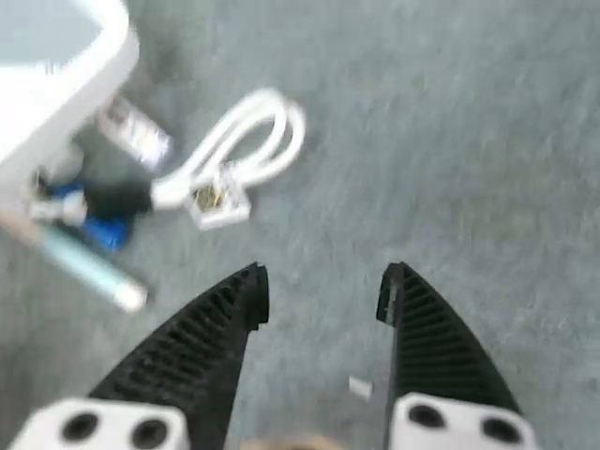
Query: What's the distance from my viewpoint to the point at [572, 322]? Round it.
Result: ~23 centimeters
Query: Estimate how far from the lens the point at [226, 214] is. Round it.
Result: ~22 centimeters
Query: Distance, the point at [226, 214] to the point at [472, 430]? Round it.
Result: ~17 centimeters
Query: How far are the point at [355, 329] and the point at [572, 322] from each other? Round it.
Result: ~11 centimeters
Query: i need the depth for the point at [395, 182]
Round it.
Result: ~22 centimeters
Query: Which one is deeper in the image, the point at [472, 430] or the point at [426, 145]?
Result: the point at [426, 145]
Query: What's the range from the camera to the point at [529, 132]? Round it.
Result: ~22 centimeters
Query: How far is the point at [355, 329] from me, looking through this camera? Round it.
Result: ~22 centimeters
